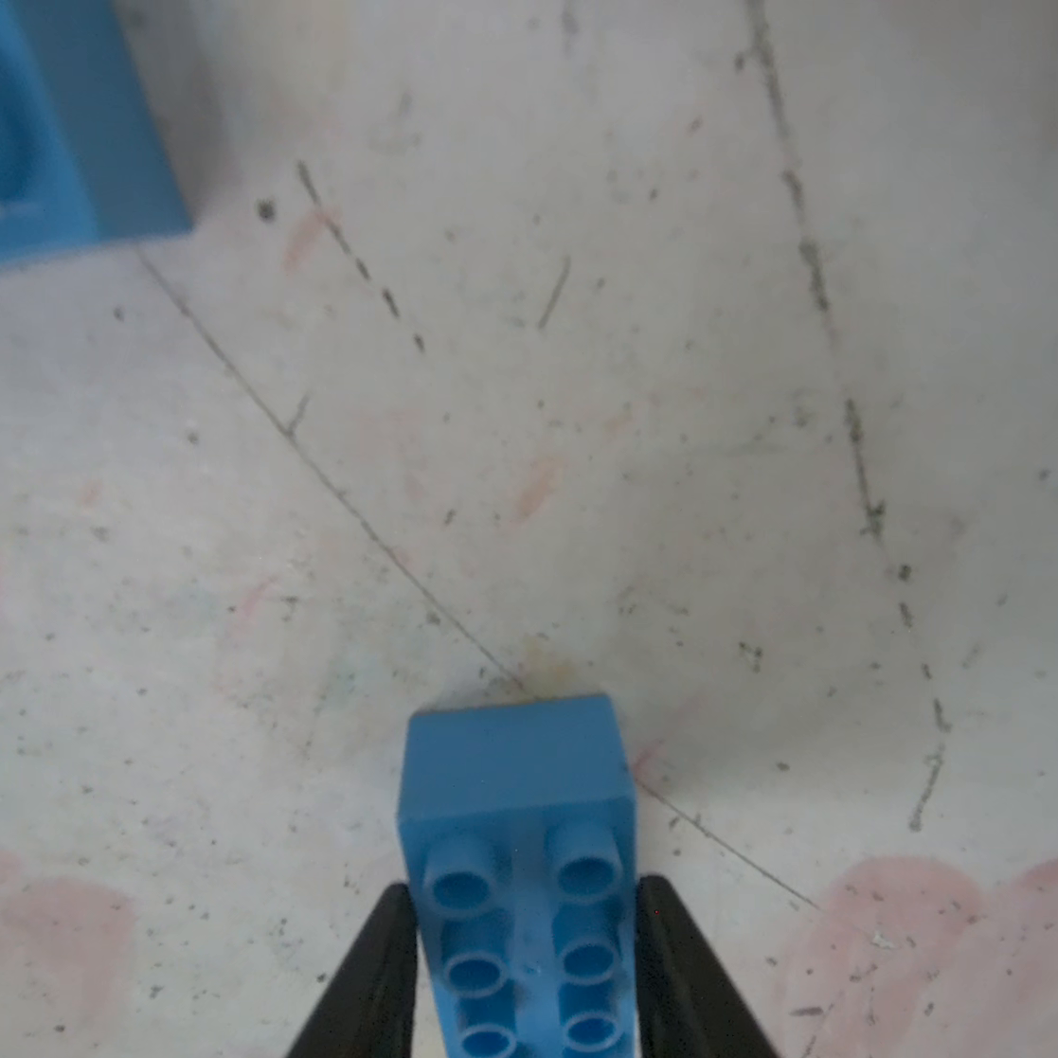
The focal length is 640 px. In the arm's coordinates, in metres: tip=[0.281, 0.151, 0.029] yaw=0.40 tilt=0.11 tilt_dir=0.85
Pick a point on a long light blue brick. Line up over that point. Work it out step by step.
Long light blue brick: pixel (514, 769)
Where the gripper would land: (522, 921)
Error right in the picture ≈ -0.001 m
Error up in the picture ≈ 0.024 m
Picture right, in the arm's axes = (cos(yaw), sin(yaw)) = (cos(0.40), sin(0.40)) = (0.921, 0.389)
Picture up, in the arm's axes = (-sin(yaw), cos(yaw)) = (-0.389, 0.921)
Move = error right * picture right + error up * picture up = -0.001 * (0.921, 0.389) + 0.024 * (-0.389, 0.921) = (-0.010, 0.022) m
New position = tip + move = (0.281, 0.151) + (-0.010, 0.022) = (0.271, 0.173) m
Distance to move = sqrt((-0.010)^2 + 0.022^2) = 0.024 m
Lined up already (within 0.02 m)? 0.024 >= 0.02, so no
